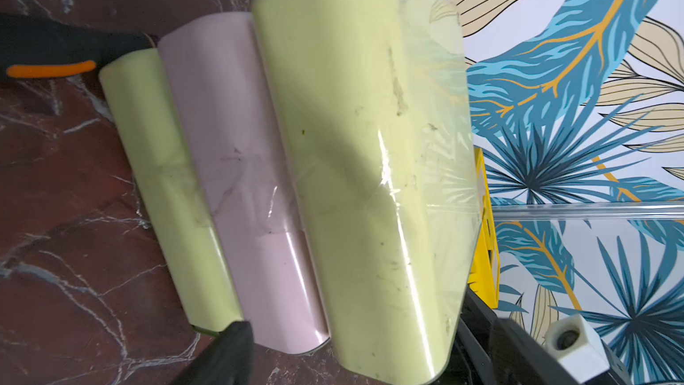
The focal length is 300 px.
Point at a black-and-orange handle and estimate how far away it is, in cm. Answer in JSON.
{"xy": [60, 54], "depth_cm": 18.1}
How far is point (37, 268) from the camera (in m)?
0.187
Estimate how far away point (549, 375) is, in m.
0.069
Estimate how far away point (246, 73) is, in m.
0.151
